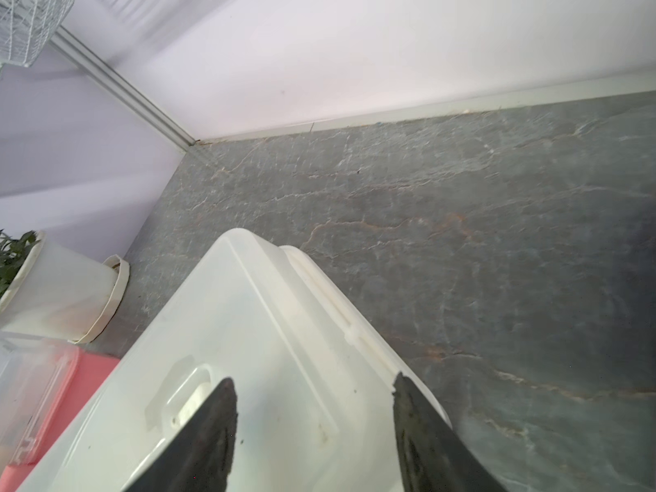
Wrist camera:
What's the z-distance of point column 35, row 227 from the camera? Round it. Around 20 inches
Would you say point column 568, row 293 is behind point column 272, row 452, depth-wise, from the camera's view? Yes
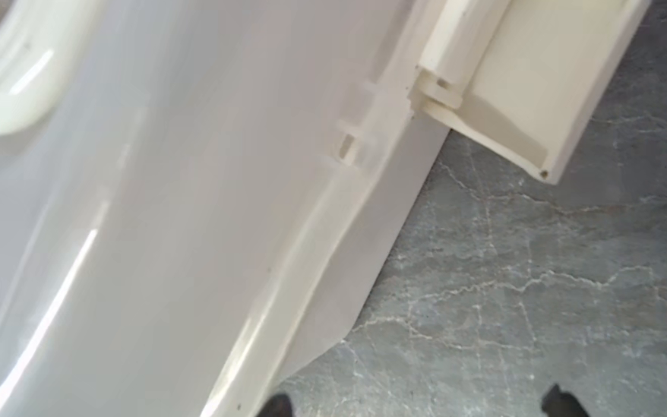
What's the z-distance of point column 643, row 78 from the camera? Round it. Around 6 inches
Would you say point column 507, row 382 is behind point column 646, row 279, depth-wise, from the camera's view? Yes
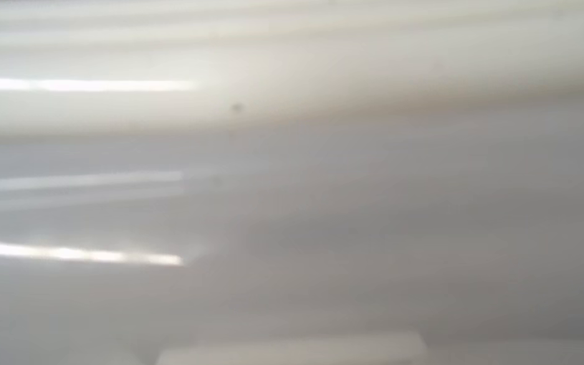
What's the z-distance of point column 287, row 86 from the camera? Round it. Around 2 inches
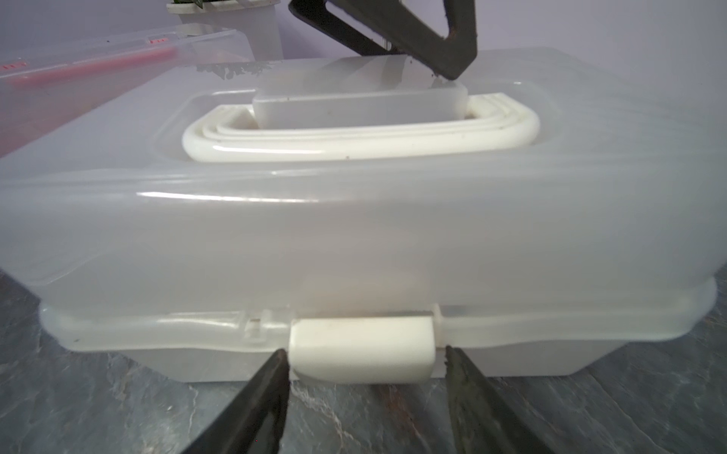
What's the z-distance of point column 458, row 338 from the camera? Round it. Around 4 inches
